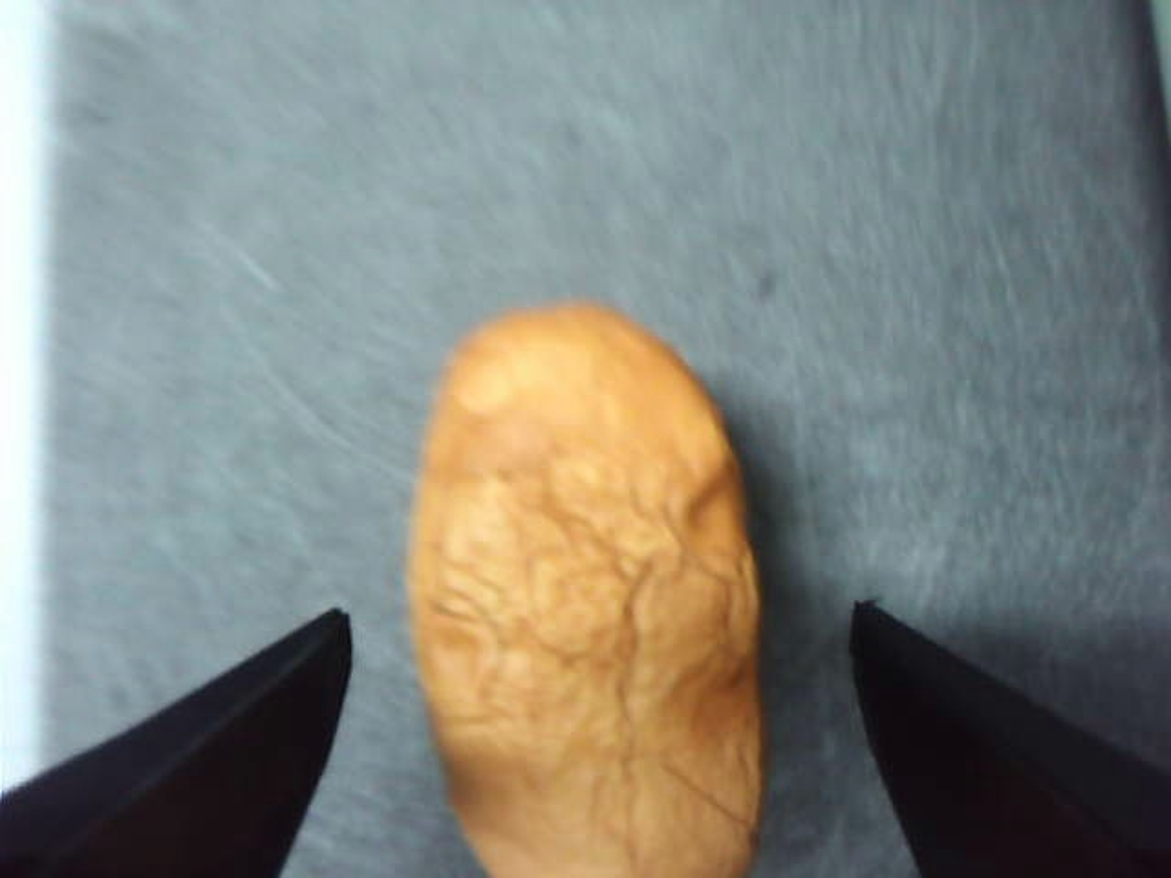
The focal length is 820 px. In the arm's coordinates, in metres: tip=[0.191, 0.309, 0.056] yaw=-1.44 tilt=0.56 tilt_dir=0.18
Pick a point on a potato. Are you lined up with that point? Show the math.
Potato: pixel (586, 604)
Going straight down, the gripper lands at: (606, 634)
Error right in the picture ≈ -0.003 m
Error up in the picture ≈ 0.004 m
Picture right, in the arm's axes = (cos(yaw), sin(yaw)) = (cos(-1.44), sin(-1.44)) = (0.130, -0.991)
Picture up, in the arm's axes = (-sin(yaw), cos(yaw)) = (0.991, 0.130)
Move = error right * picture right + error up * picture up = -0.003 * (0.130, -0.991) + 0.004 * (0.991, 0.130) = (0.004, 0.003) m
Target = tip + move = (0.191, 0.309) + (0.004, 0.003) = (0.195, 0.312) m
Distance to move = sqrt(0.004^2 + 0.003^2) = 0.005 m
Lined up (within 0.02 m)? 0.005 < 0.02, so yes
